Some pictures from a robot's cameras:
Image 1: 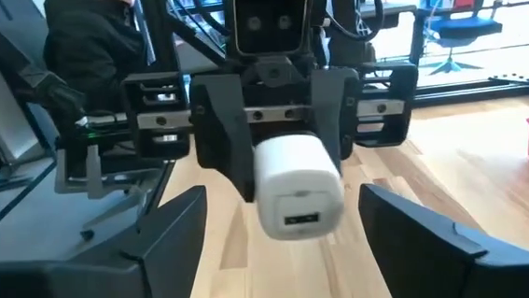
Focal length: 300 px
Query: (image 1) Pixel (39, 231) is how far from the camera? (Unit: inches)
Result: About 65.5 inches
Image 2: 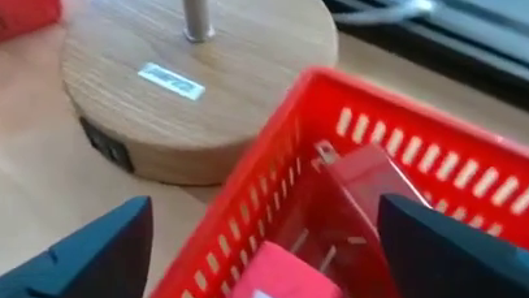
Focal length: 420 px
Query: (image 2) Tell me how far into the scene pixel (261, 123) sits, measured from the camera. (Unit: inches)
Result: About 7.1 inches
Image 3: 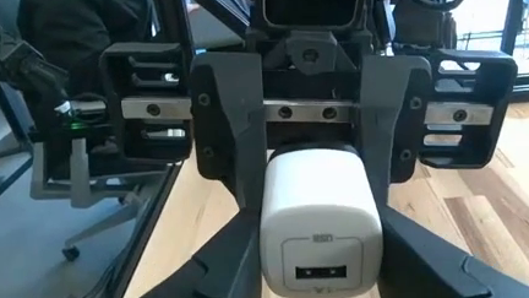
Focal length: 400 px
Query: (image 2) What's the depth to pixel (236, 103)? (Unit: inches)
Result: About 7.4 inches
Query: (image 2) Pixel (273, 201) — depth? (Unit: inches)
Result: About 6.7 inches
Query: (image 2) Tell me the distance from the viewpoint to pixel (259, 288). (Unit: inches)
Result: About 5.5 inches
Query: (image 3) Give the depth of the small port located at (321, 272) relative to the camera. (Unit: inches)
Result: About 3.6 inches
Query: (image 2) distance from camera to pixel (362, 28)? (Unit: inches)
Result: About 10.0 inches
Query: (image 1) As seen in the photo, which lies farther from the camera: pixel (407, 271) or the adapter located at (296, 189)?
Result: The adapter located at (296, 189)
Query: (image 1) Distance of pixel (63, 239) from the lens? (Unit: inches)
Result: About 62.2 inches
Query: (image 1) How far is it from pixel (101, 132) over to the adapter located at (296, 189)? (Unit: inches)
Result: About 26.4 inches
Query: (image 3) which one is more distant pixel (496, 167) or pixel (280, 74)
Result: Pixel (496, 167)
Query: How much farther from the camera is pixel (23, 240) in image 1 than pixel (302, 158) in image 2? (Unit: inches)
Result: 56.1 inches
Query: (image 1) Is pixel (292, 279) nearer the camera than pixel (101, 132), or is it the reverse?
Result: Pixel (292, 279)
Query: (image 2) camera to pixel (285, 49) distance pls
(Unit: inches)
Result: About 8.1 inches
